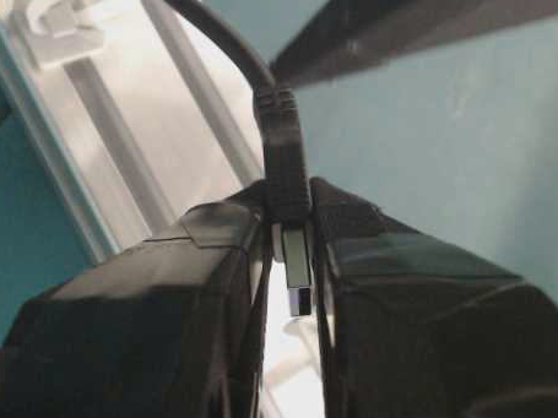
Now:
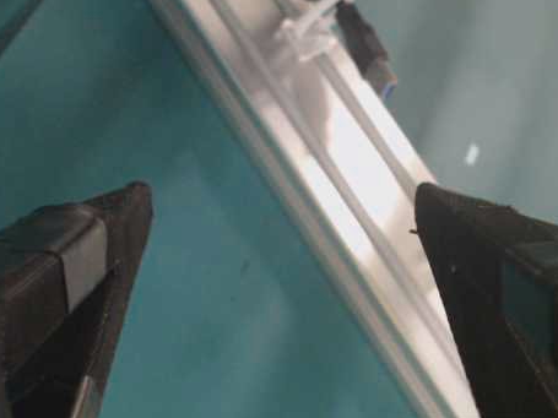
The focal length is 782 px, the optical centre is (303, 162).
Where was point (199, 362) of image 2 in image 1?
out of view
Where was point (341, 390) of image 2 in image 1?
out of view
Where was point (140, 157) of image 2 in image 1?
out of view
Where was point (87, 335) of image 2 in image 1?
on the gripper
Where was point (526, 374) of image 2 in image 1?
on the gripper
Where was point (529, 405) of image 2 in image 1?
on the gripper
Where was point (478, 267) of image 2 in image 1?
on the gripper
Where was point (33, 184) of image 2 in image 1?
out of view
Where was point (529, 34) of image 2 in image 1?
out of view
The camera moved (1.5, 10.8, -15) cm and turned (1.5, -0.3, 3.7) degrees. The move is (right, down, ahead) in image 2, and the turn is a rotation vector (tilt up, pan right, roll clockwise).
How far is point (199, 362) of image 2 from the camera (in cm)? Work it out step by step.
Match in image 1: out of view, so can't triangulate
Depth by eye ~ 31.3 cm
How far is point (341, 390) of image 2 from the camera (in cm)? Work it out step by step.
Match in image 1: out of view, so can't triangulate
Depth by eye ~ 33.0 cm
